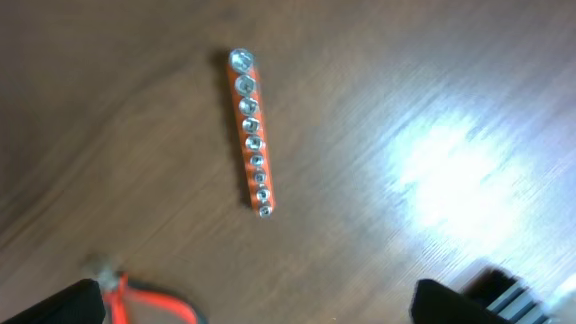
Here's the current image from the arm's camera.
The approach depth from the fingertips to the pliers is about 5.0 inches.
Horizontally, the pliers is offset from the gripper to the left.
